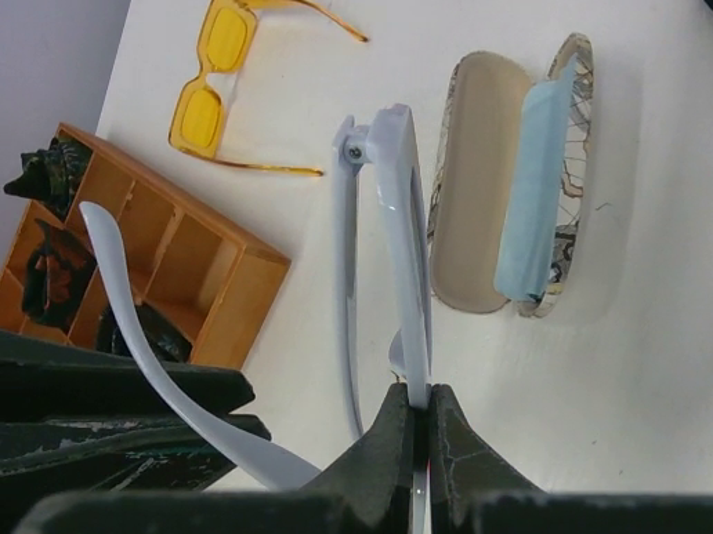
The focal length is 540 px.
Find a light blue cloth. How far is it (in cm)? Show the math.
Position in the image: (528, 233)
Edge pixels: (518, 299), (554, 80)
Apparent span = √((554 − 518)² + (299 − 80)²) = 222 px
Actual span ≈ 13.7 cm
Distance = focal length × actual span / apparent span = 540 × 13.7 / 222 = 33.3 cm
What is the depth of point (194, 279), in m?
0.472
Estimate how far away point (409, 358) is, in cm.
11.4
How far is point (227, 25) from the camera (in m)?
0.477
